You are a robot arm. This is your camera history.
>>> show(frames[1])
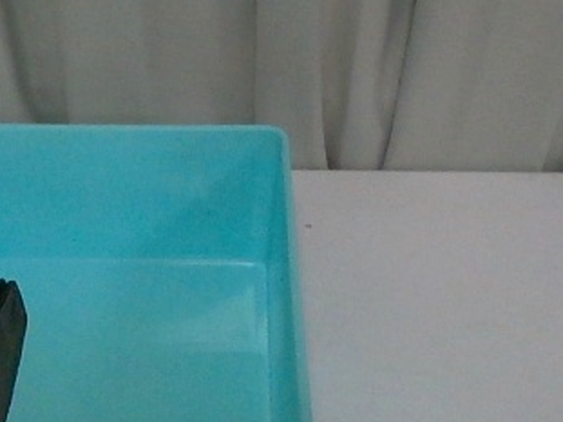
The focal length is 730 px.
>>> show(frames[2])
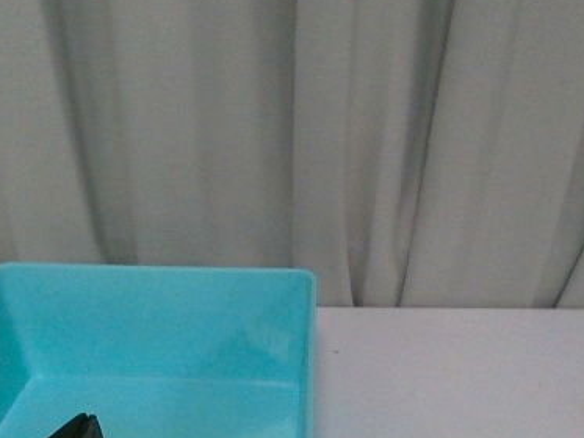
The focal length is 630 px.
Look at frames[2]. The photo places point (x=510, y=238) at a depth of 541 millimetres.
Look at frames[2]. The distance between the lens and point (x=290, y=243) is 553 millimetres.
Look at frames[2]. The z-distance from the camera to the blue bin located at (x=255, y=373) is 475 millimetres.
